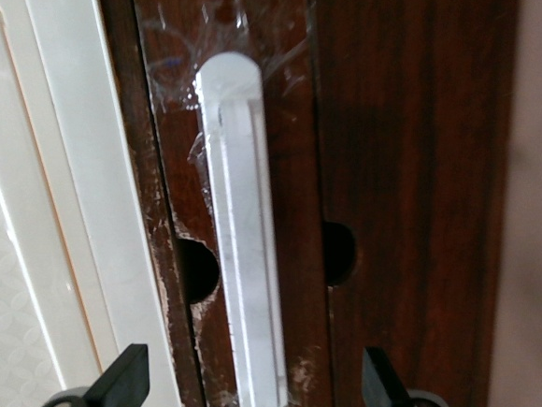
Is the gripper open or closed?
The gripper is open, with its two fingers apart.

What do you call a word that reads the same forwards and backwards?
A palindrome

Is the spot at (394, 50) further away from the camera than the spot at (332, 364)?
No.

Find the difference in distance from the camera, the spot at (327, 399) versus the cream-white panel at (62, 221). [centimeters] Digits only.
5.5

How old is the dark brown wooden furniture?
The photo can't show how old the furniture is.

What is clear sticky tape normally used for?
Sticking or holding things together

